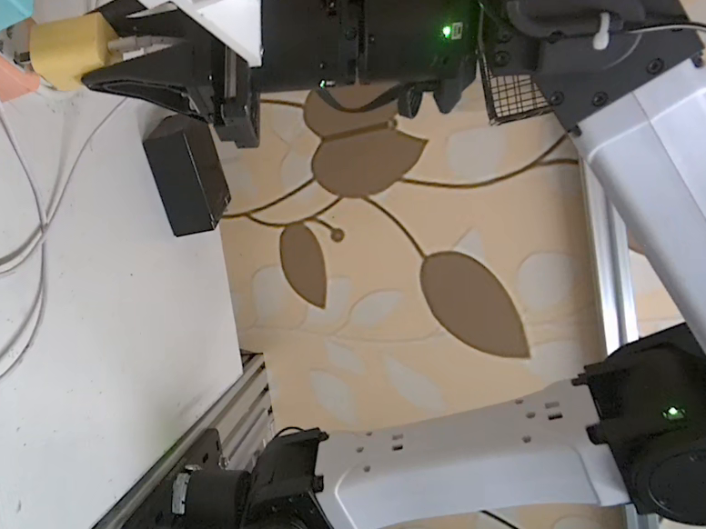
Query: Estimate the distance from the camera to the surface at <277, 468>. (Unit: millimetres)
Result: ~509mm.
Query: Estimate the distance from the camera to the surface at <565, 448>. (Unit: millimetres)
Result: ~454mm.
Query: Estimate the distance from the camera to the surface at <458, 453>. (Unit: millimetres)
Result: ~476mm.
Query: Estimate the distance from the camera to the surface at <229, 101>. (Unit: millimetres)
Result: ~332mm.
